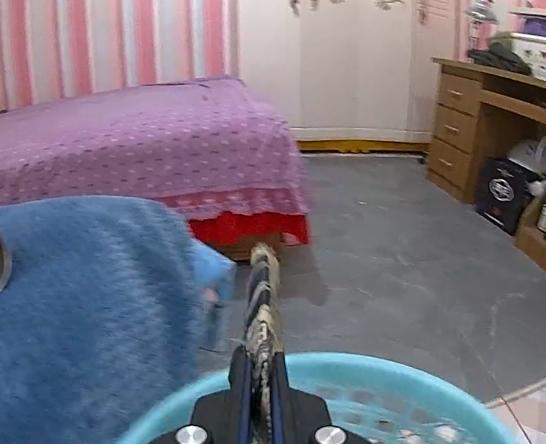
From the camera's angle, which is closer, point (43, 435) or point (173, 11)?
point (43, 435)

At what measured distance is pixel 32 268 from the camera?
12.56 inches

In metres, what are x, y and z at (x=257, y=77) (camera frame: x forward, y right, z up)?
(2.239, -0.088, 0.903)

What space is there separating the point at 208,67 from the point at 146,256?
264.0 cm

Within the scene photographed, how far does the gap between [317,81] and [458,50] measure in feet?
3.721

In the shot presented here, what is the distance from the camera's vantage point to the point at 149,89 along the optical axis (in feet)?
6.404

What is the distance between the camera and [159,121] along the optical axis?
1.049 meters

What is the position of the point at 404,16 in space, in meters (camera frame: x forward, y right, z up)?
(2.198, 0.898, 1.424)

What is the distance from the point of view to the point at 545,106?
1.220 meters

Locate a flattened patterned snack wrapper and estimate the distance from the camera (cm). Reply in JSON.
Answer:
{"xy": [263, 304], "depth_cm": 13.9}

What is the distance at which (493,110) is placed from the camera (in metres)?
1.589

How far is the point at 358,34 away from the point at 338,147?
0.800 m

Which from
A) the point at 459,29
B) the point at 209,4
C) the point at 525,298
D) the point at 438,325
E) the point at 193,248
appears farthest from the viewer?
the point at 209,4

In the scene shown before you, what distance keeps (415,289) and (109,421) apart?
3.606ft

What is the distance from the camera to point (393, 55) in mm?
2306

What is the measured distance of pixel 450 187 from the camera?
192.5 cm

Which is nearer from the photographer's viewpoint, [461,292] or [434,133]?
[461,292]

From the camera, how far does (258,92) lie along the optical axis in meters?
2.283

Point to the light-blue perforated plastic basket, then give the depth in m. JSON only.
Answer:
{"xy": [490, 427], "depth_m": 0.178}
